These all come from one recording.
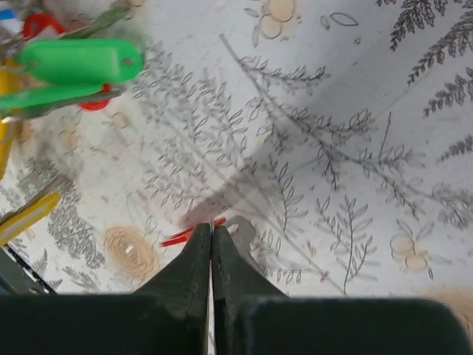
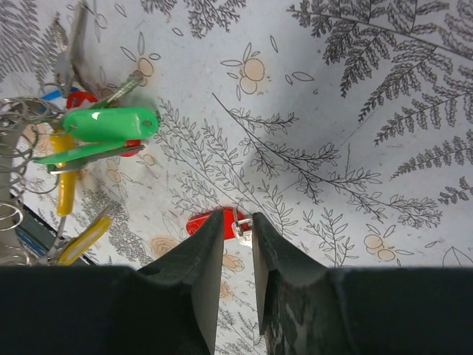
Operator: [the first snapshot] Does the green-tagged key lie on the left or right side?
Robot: Left.
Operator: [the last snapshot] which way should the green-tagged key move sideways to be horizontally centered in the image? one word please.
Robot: Right.
